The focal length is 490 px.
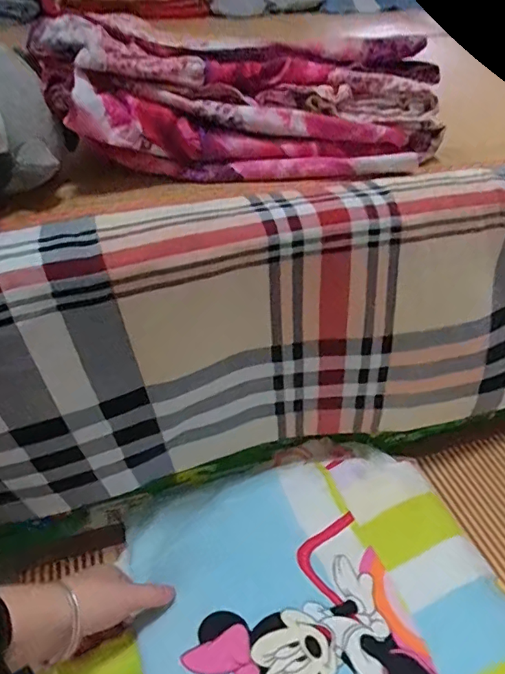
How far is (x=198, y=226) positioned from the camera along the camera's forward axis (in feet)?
1.276

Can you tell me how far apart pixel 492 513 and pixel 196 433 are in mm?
404

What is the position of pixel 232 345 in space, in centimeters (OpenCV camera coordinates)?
(-1.9, 0.8, 46.7)

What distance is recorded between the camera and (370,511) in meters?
0.539

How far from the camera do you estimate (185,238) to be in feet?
1.254

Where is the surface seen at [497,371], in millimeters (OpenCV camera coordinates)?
(295, 42, 592)

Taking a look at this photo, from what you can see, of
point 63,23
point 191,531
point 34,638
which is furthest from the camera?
point 191,531

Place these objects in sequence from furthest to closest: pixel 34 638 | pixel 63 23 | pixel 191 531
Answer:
pixel 191 531 → pixel 63 23 → pixel 34 638

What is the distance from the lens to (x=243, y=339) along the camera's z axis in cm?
46.7

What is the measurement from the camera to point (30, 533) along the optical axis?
0.584 meters

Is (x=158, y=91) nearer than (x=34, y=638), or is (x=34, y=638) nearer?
(x=34, y=638)

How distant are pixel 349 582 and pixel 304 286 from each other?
0.942ft

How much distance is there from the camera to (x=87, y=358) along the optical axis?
15.92 inches

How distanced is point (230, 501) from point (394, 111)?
448 mm

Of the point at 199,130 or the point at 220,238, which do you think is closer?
the point at 220,238

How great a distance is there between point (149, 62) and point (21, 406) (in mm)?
312

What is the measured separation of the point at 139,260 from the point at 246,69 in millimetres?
225

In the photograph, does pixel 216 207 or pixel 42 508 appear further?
pixel 42 508

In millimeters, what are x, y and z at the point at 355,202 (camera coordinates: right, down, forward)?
(90, -118, 431)

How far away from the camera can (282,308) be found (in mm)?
460

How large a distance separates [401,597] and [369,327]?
0.857ft

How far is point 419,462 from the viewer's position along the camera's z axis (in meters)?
0.654

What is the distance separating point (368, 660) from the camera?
42.1 cm
